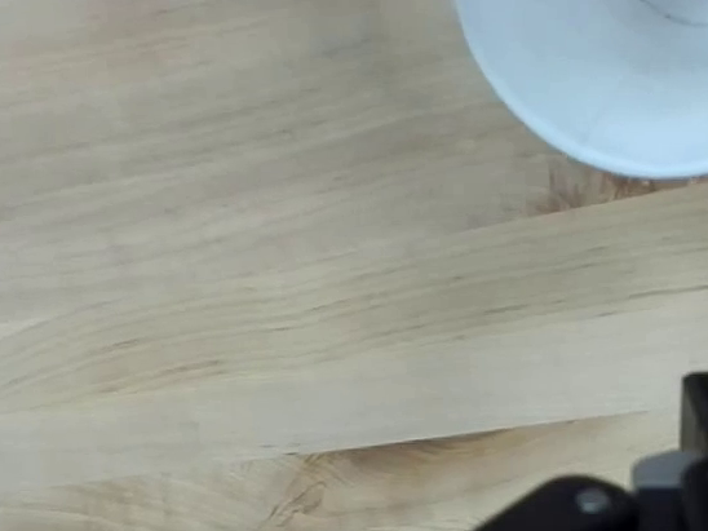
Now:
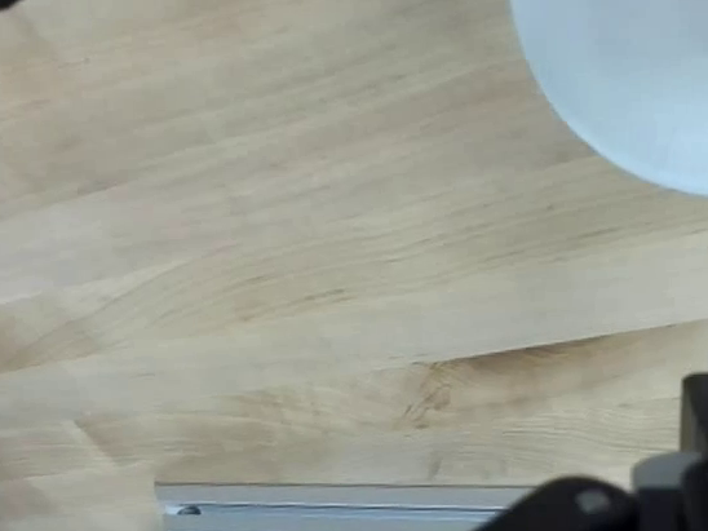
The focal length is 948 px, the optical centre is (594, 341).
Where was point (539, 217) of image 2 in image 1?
[444, 288]
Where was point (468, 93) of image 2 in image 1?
[386, 145]
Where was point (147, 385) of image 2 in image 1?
out of view
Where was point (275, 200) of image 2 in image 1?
[163, 251]
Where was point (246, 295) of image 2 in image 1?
[111, 361]
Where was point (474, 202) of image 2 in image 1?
[378, 266]
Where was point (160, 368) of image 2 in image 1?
out of view
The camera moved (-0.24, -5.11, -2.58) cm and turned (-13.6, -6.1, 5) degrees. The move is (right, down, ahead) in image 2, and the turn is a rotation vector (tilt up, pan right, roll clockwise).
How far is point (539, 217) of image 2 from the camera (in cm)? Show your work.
Match in image 1: (444, 288)
Lens distortion: small
Corrected for the turn = (444, 288) rotated by (13.6, 6.1, -5) degrees = (528, 66)
Shift in y = 66 - 217 = -151 px
Pixels from centre = 66 - 341 = -275 px
Depth = (focal length · move down - pixels from centre · move ahead) / shift = (948 · (-5.11) - (-275) · (-2.58)) / (-151) = (-4844.28 - 709.5) / (-151) = -5553.78 / (-151) = 36.8 cm
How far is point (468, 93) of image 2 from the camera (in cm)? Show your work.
Match in image 1: (386, 145)
Lens distortion: small
Corrected for the turn = (386, 145) rotated by (13.6, 6.1, -5) degrees = (451, -84)
Shift in y = -84 - 93 = -177 px
Pixels from centre = -84 - 341 = -425 px
Depth = (focal length · move down - pixels from centre · move ahead) / shift = (948 · (-5.11) - (-425) · (-2.58)) / (-177) = (-4844.28 - 1096.5) / (-177) = -5940.78 / (-177) = 33.6 cm
